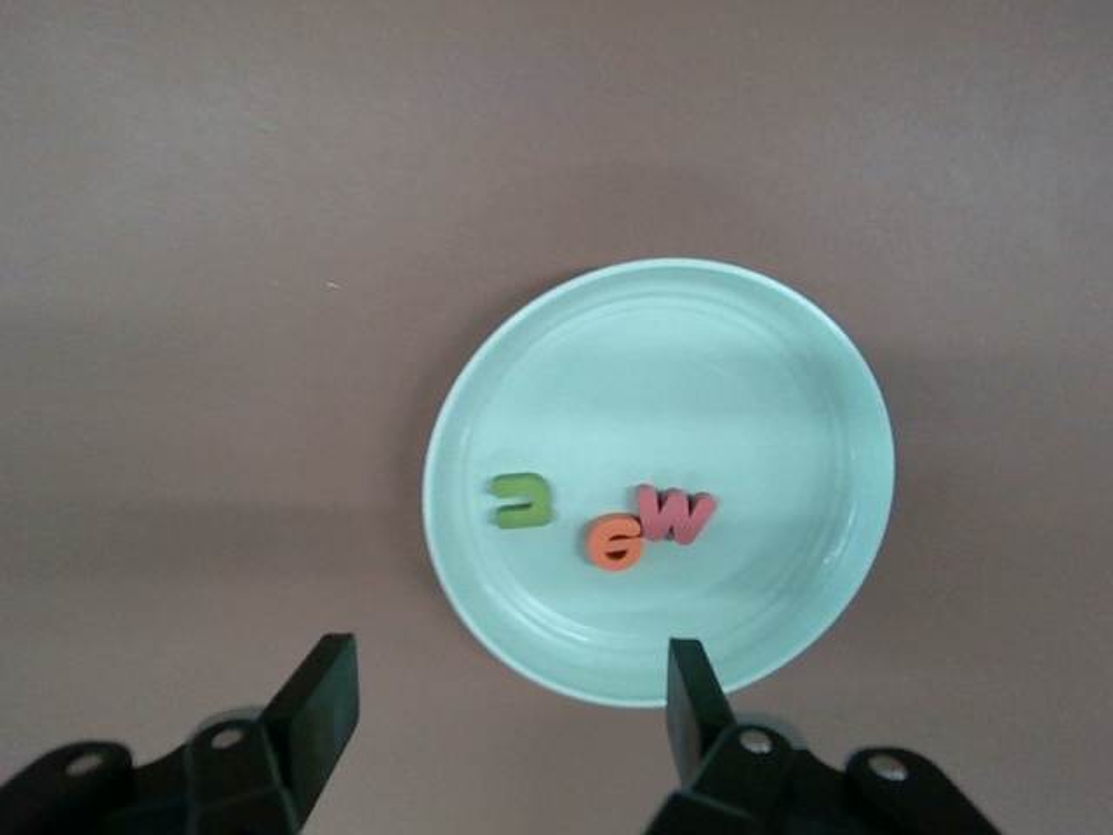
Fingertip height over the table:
14 centimetres
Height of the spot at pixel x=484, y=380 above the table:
2 centimetres
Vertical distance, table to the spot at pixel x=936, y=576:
0 centimetres
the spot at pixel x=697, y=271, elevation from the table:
2 centimetres
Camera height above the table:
29 centimetres
